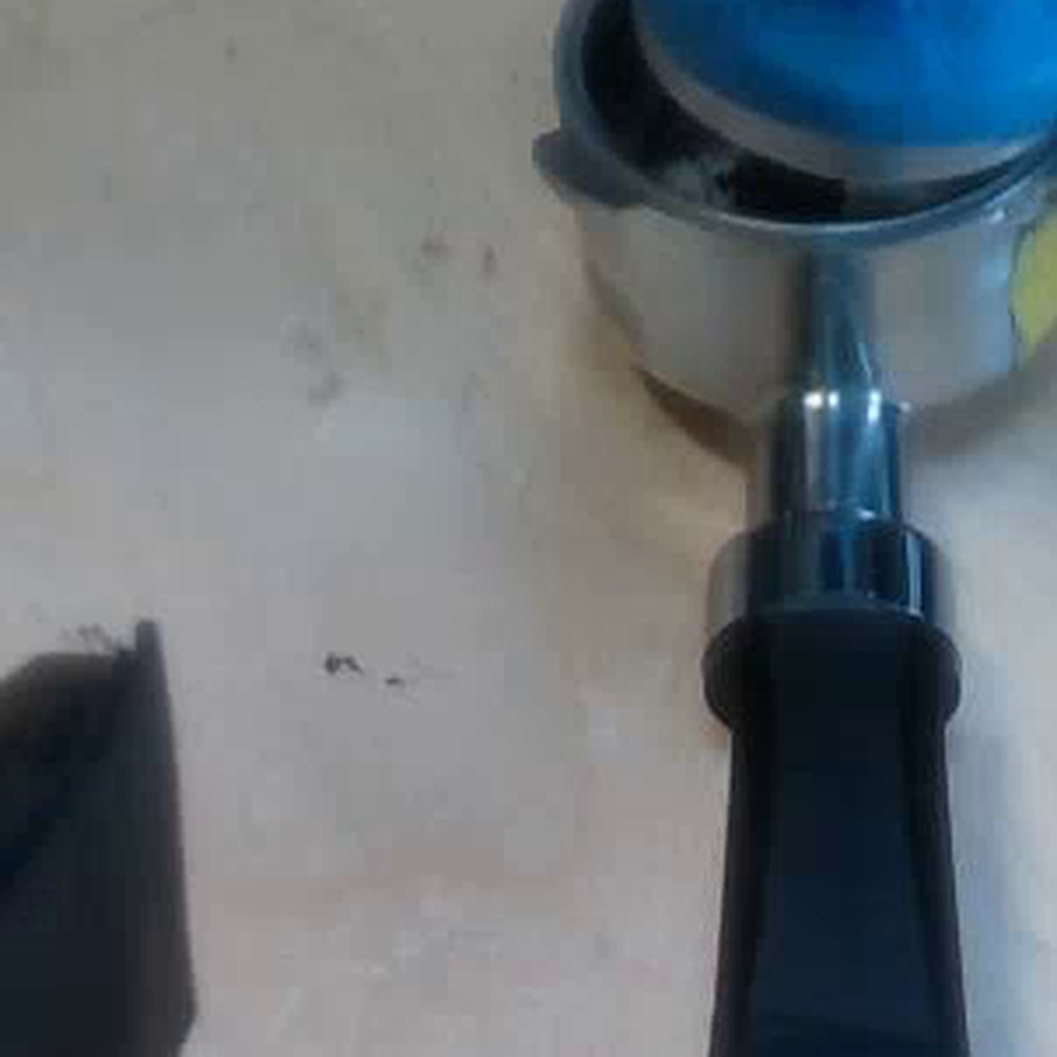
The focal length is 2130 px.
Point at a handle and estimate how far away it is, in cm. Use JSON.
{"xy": [841, 1034], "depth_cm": 18.1}
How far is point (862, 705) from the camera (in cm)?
20.3
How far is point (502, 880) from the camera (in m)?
0.22
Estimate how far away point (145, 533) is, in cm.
23.9
